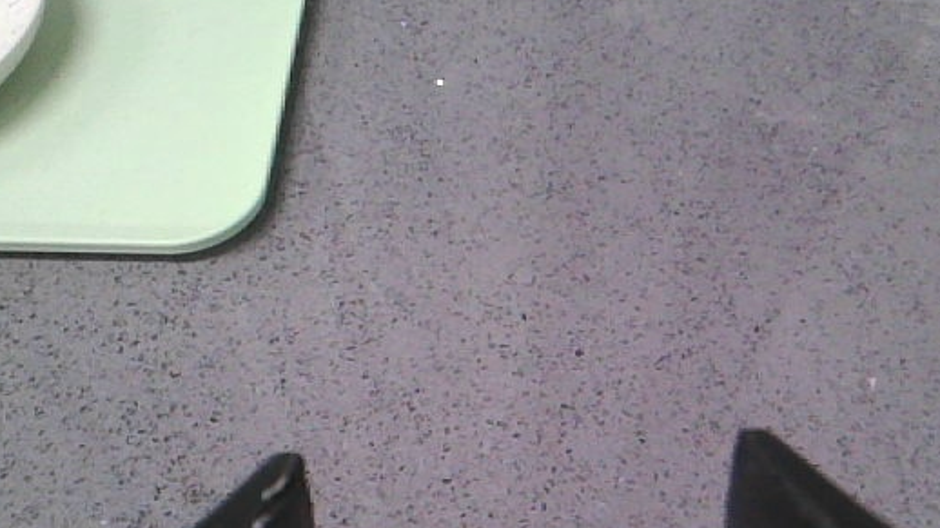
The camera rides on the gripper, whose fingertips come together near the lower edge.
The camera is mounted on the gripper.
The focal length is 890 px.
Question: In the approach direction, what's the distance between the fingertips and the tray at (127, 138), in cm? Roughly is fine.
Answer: ~30 cm

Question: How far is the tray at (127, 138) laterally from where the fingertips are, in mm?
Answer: left 177 mm

